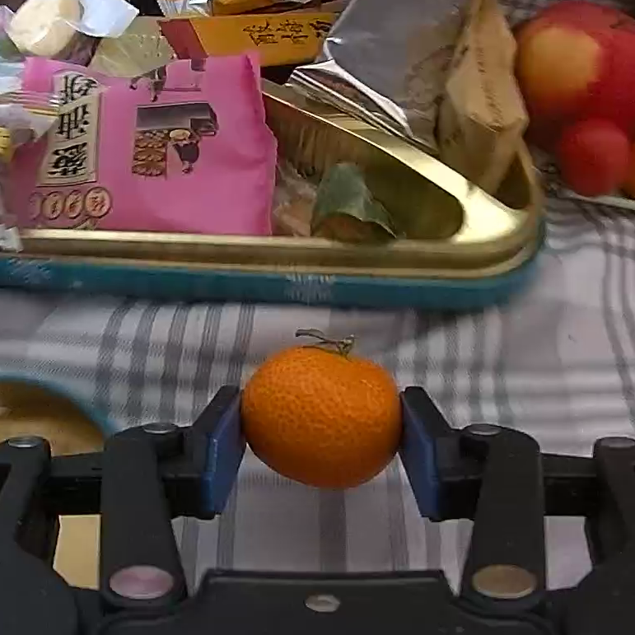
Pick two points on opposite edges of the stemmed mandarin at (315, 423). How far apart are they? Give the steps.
Physical size ≈ 3.4 cm
Edge pixels: (273, 470), (373, 361)
Size in pixels = sqrt((373 - 273)^2 + (470 - 361)^2) = 148 px
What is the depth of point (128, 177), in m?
0.204
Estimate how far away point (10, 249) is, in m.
0.192
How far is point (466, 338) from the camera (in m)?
0.215
